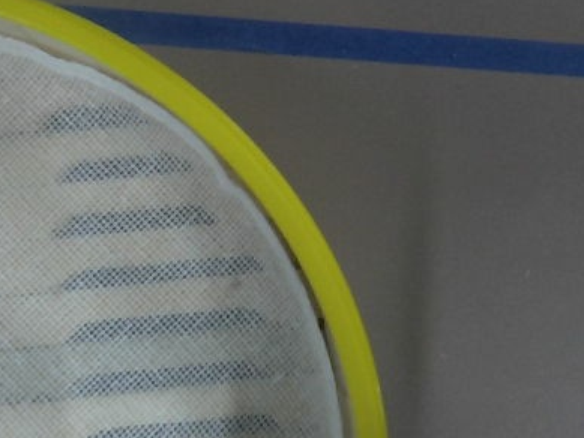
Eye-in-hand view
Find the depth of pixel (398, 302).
0.206 metres
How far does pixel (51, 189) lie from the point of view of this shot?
0.176 metres
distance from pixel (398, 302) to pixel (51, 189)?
0.103 metres
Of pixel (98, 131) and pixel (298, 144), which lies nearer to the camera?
pixel (98, 131)
